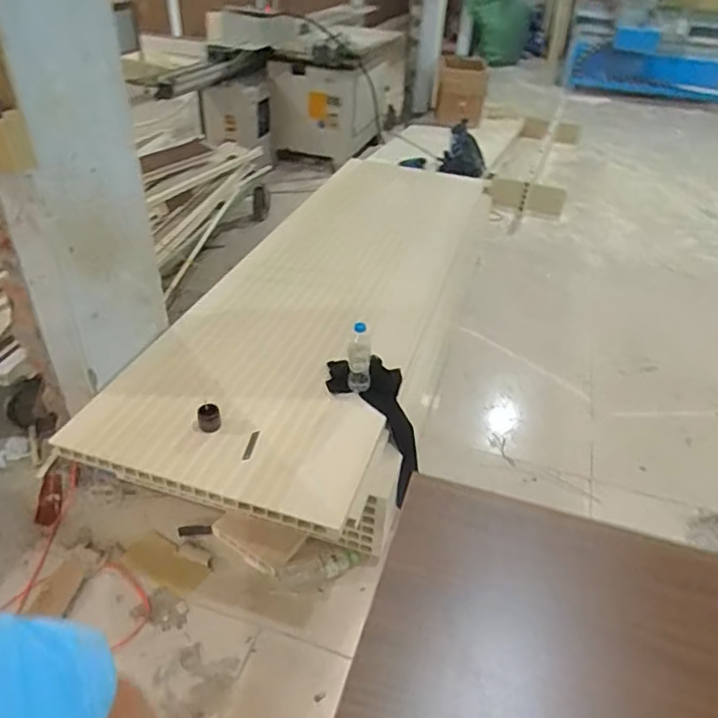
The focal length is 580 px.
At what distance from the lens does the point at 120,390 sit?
1.597 meters

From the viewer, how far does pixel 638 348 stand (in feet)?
8.220

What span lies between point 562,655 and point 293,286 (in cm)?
172.9

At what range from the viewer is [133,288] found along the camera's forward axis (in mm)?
1634

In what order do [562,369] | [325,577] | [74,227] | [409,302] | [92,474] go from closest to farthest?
[74,227] → [325,577] → [92,474] → [409,302] → [562,369]

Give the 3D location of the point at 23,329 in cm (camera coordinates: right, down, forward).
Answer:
(-93.1, -8.2, 161.1)

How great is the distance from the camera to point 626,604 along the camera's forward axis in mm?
491

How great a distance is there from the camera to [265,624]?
58.73 inches

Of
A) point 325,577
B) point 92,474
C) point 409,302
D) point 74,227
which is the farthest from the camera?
point 409,302

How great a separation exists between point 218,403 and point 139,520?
1.744 feet

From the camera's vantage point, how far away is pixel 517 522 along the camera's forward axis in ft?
1.775

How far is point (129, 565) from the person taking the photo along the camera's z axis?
1.603 m

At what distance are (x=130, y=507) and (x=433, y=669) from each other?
1.591 meters

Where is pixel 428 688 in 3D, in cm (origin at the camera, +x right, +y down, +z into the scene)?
(5.2, 24.7, 43.5)

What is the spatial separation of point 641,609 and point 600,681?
0.080 m

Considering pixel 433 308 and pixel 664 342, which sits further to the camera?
pixel 664 342

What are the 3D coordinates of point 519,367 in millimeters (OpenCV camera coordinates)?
(678, 36, 2444)

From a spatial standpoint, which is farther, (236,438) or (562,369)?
(562,369)

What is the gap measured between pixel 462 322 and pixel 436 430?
560 millimetres

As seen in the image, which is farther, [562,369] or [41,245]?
[562,369]

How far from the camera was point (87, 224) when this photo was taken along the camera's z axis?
4.592 ft

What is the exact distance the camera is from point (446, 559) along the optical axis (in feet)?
1.691

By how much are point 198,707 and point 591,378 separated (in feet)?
6.118
